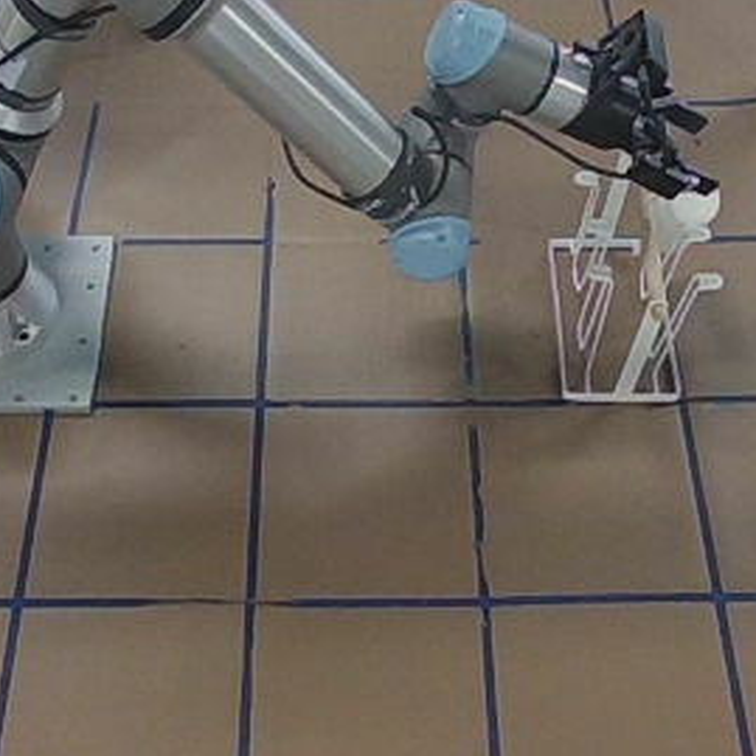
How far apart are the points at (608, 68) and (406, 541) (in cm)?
50.8
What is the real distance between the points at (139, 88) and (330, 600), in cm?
80.9
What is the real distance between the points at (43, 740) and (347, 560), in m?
0.345
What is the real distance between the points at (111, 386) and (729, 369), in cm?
71.2
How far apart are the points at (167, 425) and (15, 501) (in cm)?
18.3
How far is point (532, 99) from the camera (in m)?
0.993
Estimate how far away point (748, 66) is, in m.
1.445
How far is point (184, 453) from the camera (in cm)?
115.1
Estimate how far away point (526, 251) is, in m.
1.286
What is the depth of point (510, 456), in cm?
114.8
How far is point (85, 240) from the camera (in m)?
1.289
